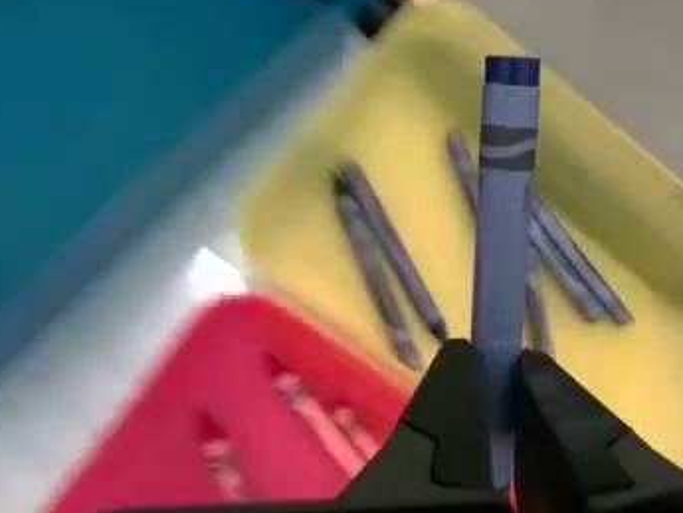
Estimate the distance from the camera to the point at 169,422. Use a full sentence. The depth at the point at 169,422 is 25.0 cm.
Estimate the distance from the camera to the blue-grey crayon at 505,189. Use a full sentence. The depth at the blue-grey crayon at 505,189 is 9.2 cm.
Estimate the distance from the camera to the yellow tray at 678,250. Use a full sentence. The depth at the yellow tray at 678,250 is 24.8 cm.
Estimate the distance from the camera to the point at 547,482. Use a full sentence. The depth at the point at 547,482 is 7.0 cm.
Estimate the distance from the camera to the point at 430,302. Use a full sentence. The depth at the point at 430,302 is 26.3 cm.
